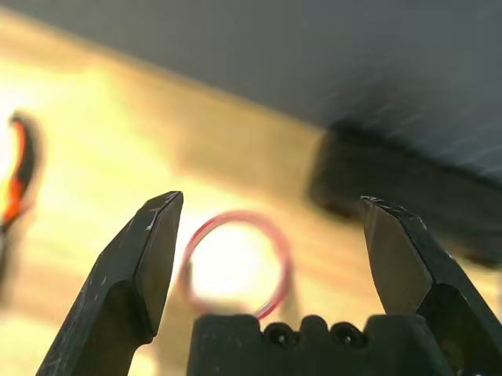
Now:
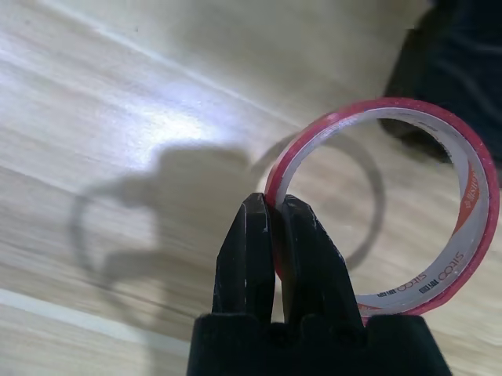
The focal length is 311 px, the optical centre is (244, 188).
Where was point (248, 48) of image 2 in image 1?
[206, 170]
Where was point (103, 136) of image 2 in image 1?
[113, 230]
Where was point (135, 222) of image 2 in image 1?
hidden
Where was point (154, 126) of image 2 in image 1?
hidden
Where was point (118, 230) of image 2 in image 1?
hidden
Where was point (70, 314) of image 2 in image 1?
hidden
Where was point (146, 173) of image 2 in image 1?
hidden
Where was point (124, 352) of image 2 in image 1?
out of view
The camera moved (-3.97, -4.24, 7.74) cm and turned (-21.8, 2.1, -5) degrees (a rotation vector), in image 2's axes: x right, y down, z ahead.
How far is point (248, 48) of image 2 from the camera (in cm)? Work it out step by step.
Same point in image 1: (206, 170)
Lens distortion: small
Corrected for the turn = (206, 170) rotated by (21.8, -2.1, 5) degrees = (197, 38)
Disparity in x = 197 - 248 = -51 px
Pixels from centre = 197 - 244 = -47 px
Depth = (focal length * move right - pixels from centre * move ahead) / disparity = (311 * (-3.97) - (-47) * 7.74) / (-51) = (-1234.67 - (-363.78)) / (-51) = -870.89 / (-51) = 17.1 cm
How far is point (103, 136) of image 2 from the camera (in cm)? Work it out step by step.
Same point in image 1: (113, 230)
Lens distortion: small
Corrected for the turn = (113, 230) rotated by (21.8, -2.1, 5) degrees = (97, 97)
Disparity in y = 97 - 136 = -39 px
Pixels from centre = 97 - 188 = -91 px
Depth = (focal length * move down - pixels from centre * move ahead) / disparity = (311 * (-4.24) - (-91) * 7.74) / (-39) = (-1318.64 - (-704.34)) / (-39) = -614.3 / (-39) = 15.8 cm
